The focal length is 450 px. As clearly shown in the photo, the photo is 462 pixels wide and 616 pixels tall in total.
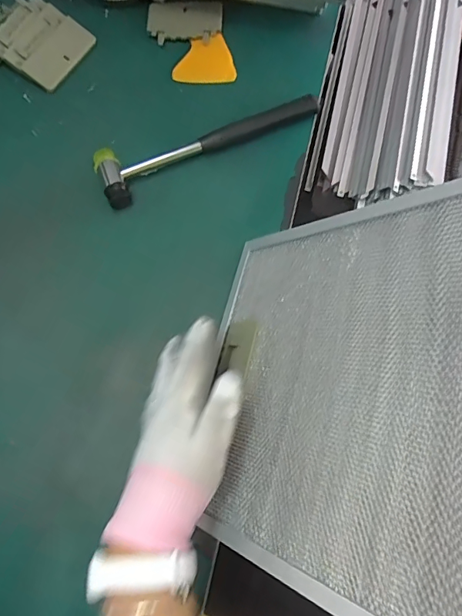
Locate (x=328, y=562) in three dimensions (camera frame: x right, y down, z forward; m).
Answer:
(0.057, 0.149, 0.263)

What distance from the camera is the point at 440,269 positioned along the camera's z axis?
263 millimetres

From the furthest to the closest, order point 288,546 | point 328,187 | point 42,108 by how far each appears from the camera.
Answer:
point 328,187
point 42,108
point 288,546

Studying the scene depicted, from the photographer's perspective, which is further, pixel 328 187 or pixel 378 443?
pixel 328 187

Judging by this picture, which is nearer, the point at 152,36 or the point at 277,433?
the point at 277,433

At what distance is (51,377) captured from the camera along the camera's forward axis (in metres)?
0.44

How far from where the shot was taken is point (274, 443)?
330 mm

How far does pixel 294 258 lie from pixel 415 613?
0.25 meters

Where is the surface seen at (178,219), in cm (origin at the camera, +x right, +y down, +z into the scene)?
(-5.5, -9.2, 46.6)

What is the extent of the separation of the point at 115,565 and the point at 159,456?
0.224ft

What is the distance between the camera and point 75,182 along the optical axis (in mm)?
483

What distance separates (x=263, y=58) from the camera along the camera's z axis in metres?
0.52

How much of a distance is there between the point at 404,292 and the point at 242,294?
17.6 cm

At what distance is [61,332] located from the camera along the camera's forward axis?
0.45 m

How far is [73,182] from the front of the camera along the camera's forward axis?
1.585 ft

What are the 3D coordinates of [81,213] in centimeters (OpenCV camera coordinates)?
(-15.7, -9.9, 47.1)

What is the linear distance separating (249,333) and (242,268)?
0.260 ft

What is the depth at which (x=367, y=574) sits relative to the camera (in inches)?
9.61

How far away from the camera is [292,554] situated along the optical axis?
28.2cm

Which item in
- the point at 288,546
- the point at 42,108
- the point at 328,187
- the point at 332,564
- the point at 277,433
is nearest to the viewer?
the point at 332,564

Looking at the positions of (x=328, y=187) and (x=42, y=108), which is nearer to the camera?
(x=42, y=108)

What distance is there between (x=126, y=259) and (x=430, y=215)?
0.977 ft

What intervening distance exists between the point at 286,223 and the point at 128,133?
0.669ft
